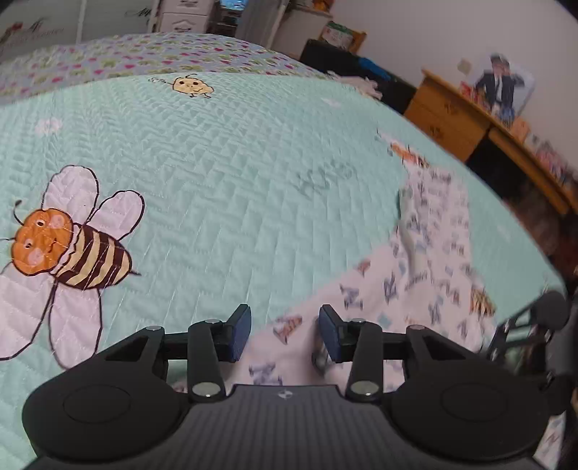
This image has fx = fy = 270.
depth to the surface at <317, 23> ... 1.797 metres
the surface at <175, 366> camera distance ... 0.120 metres
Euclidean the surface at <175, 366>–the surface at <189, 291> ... 0.053 metres
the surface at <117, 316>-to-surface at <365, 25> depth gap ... 1.421 metres
